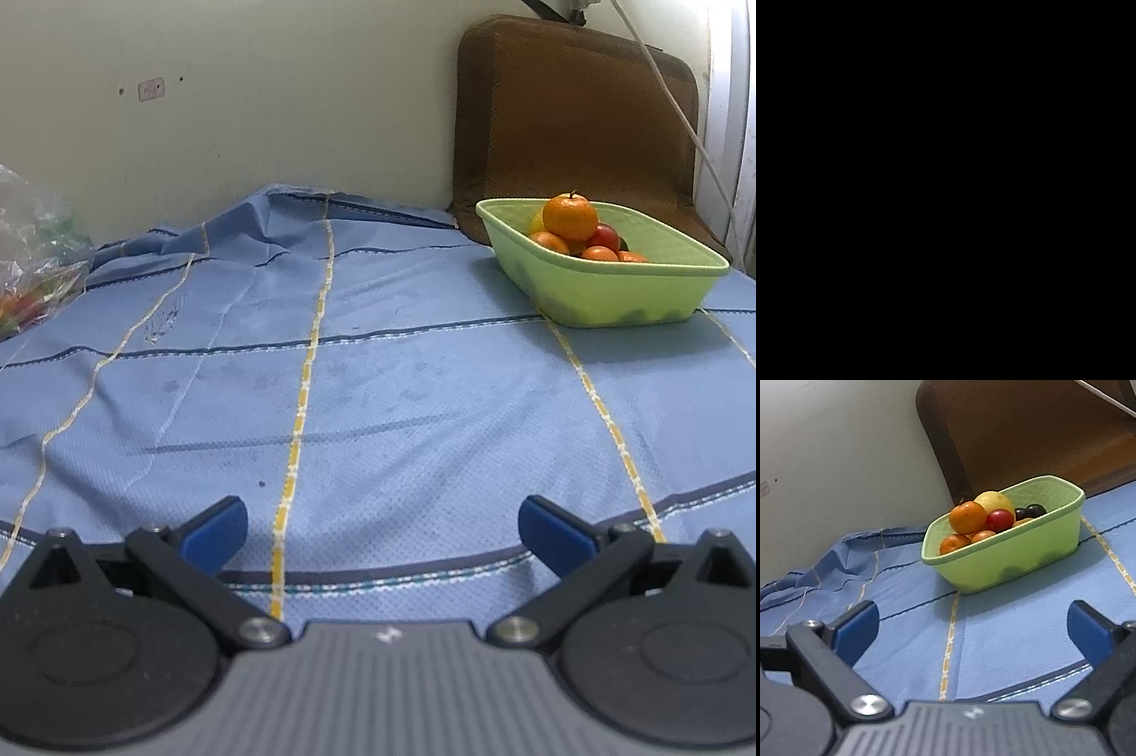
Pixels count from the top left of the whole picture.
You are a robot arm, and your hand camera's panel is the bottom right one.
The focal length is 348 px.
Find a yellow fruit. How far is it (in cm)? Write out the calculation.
Pixel: (995, 502)
Edges: (974, 501), (1013, 503)
Size in the image = √((1013 − 974)² + (503 − 501)²) = 39 px
Actual size ≈ 4.7 cm
Depth = focal length × actual size ÷ size in the image = 348 × 4.7 ÷ 39 = 41.9 cm
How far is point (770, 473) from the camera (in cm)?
59.9
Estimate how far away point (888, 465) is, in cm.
60.8
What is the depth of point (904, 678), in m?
0.258
